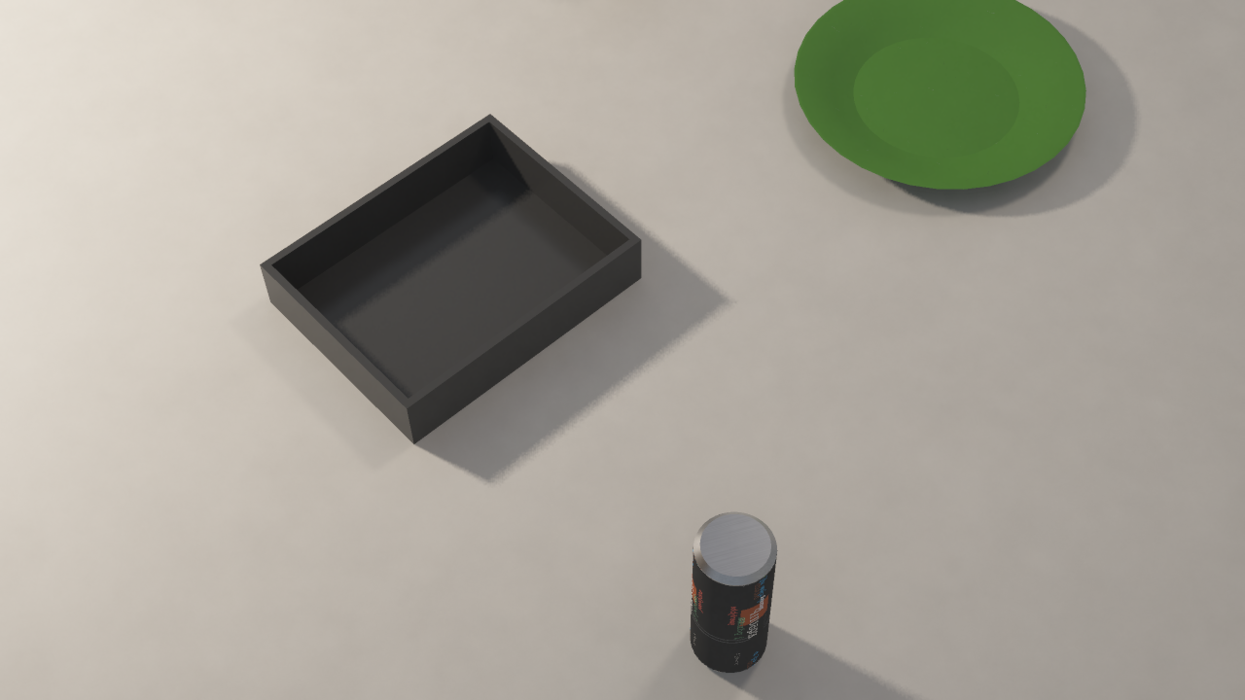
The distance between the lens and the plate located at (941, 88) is 1.5 m.
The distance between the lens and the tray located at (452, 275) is 1.4 m.
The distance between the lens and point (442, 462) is 1.3 m.
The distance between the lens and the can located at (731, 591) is 1.1 m.
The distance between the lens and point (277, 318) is 1.4 m.
